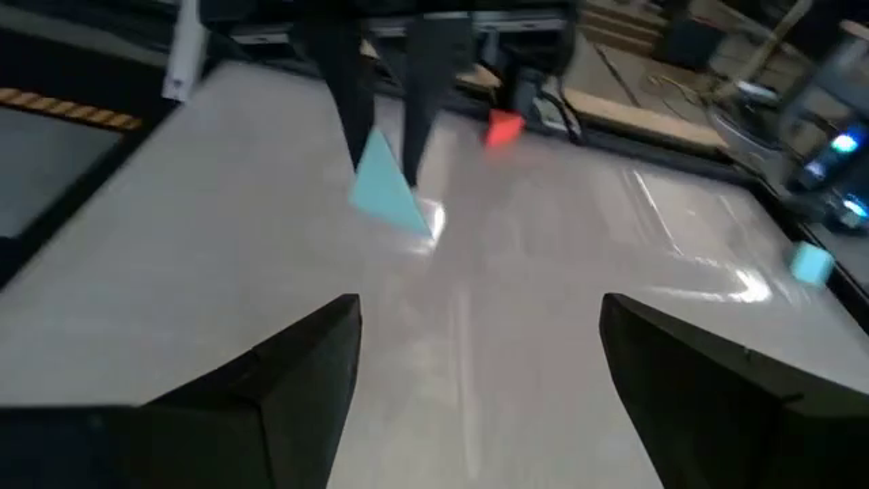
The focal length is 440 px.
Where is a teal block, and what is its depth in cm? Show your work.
Pixel: (382, 196)
Endpoints: (355, 205), (405, 181)
Apparent size = sqrt((405 - 355)**2 + (205 - 181)**2) = 55 px
True size ~ 2.5 cm
Distance from the camera = focal length * true size / apparent size = 440 * 2.5 / 55 = 20.0 cm
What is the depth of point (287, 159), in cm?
41.7
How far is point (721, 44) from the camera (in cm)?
351.5
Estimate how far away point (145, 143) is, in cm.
38.5
